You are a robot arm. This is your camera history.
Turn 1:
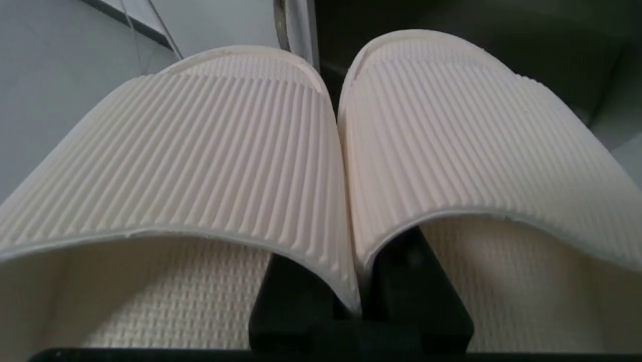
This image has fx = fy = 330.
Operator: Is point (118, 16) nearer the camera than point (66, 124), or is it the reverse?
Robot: It looks like point (118, 16) is nearer.
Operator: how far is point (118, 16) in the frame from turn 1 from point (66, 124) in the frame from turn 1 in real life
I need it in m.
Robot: Somewhere around 0.48 m.
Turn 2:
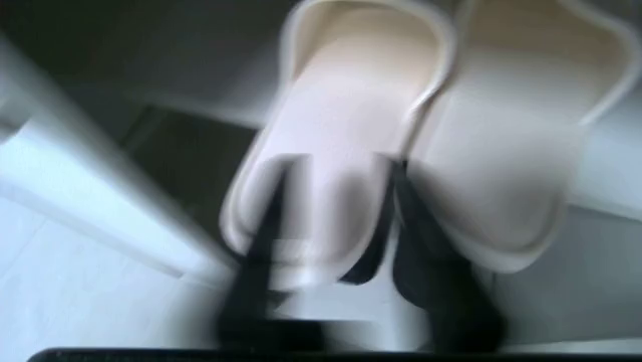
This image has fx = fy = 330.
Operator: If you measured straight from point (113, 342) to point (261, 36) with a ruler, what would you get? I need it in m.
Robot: Close to 0.68 m.
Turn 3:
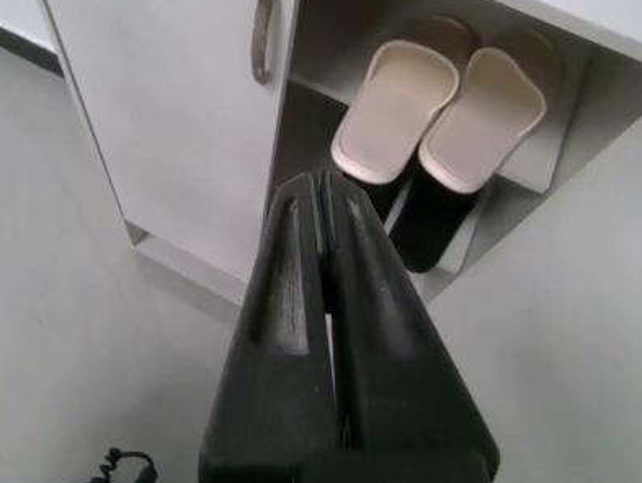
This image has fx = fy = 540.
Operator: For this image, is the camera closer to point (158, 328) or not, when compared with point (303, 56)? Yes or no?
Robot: no
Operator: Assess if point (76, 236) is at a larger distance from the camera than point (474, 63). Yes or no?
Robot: yes
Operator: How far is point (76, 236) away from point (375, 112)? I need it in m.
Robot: That's roughly 0.73 m.
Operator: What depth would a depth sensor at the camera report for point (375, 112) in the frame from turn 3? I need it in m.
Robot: Somewhere near 0.55 m.
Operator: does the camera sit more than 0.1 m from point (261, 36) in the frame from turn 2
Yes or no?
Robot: yes
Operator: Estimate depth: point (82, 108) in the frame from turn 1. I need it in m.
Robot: The depth is 1.19 m.
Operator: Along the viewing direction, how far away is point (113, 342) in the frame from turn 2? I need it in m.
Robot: About 0.66 m.
